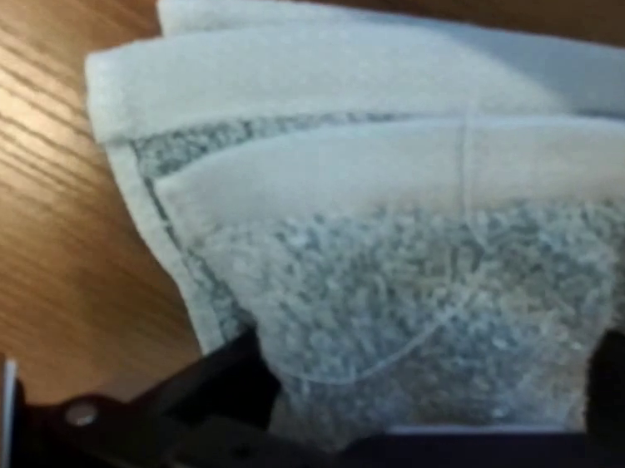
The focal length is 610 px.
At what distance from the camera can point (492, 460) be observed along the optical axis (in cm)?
9.1

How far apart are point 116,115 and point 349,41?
47 mm

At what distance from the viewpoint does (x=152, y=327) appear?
0.137 m

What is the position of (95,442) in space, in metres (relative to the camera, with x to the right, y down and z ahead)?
(-0.032, 0.031, 0.090)

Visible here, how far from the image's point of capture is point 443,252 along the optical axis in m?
0.125

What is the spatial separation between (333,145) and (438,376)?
2.10 inches

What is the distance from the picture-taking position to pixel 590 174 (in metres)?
0.122

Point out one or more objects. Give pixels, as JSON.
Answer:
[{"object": "stray thread", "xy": [409, 347]}]

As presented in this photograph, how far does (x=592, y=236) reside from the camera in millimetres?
123

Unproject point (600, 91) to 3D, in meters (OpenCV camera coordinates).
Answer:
(0.055, -0.027, 0.118)

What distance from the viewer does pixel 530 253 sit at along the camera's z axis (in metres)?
0.123

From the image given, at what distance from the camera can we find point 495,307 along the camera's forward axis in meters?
0.126

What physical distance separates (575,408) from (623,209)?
0.044m

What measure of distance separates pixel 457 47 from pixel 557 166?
0.102 feet

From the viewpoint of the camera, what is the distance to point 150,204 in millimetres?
126
